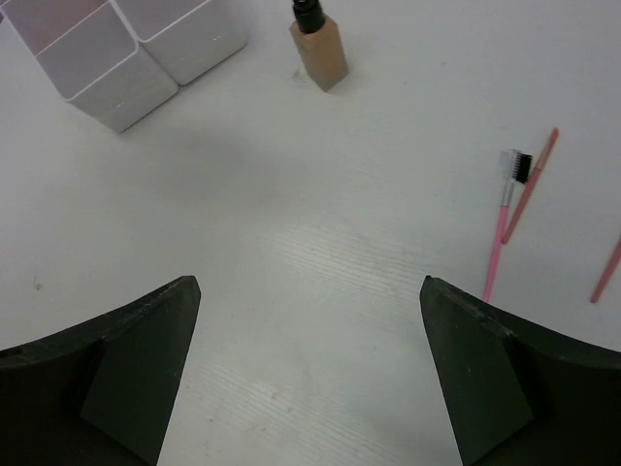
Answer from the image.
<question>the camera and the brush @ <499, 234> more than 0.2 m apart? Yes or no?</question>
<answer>yes</answer>
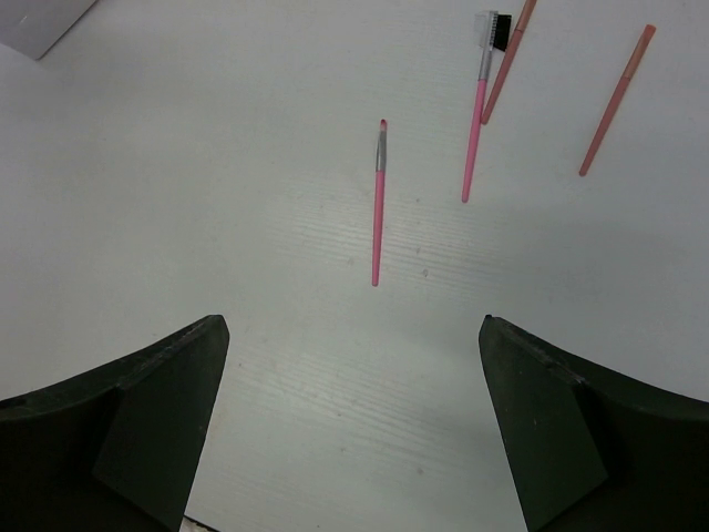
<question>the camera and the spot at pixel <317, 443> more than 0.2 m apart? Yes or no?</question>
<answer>yes</answer>
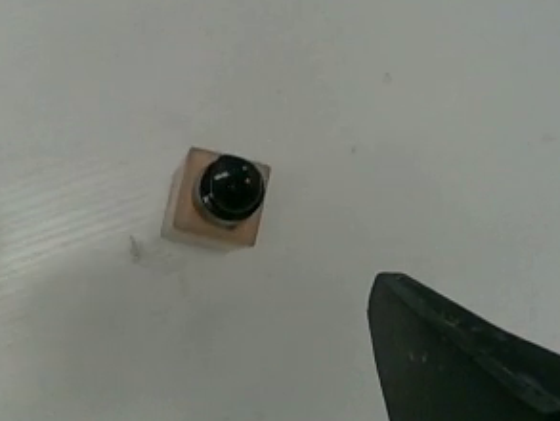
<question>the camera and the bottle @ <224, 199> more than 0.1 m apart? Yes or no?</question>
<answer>yes</answer>
